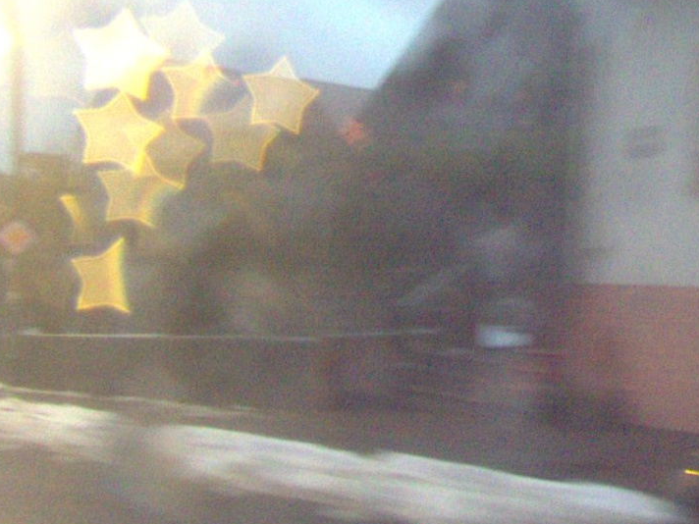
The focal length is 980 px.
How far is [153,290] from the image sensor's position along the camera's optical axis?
1477 centimetres

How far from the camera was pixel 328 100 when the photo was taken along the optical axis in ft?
147

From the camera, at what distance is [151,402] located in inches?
558

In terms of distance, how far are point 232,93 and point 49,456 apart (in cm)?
3414

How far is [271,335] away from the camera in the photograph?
578 inches

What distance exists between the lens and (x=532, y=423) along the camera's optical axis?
9681mm

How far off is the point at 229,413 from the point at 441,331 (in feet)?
9.24

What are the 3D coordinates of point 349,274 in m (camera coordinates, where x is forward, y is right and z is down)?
(13.78, 0.05, 0.16)

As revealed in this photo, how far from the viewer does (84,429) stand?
38.9ft

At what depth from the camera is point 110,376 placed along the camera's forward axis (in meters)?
15.3

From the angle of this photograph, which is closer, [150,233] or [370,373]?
[370,373]

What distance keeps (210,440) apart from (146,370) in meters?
5.12

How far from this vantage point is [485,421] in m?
10.1

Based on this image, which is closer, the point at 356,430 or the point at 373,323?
the point at 356,430

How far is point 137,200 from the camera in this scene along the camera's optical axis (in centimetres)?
1604

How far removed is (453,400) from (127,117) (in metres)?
31.6

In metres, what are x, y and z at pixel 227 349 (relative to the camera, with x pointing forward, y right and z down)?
(13.07, -1.48, 1.09)

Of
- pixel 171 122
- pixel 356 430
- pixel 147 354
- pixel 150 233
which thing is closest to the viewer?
pixel 356 430

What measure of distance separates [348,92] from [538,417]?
3797cm

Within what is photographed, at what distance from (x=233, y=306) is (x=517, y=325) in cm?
451

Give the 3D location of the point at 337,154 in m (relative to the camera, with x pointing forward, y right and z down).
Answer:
(12.92, -0.12, -1.34)

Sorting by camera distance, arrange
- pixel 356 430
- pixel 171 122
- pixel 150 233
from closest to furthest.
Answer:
pixel 356 430, pixel 150 233, pixel 171 122

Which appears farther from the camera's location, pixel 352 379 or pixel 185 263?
pixel 185 263
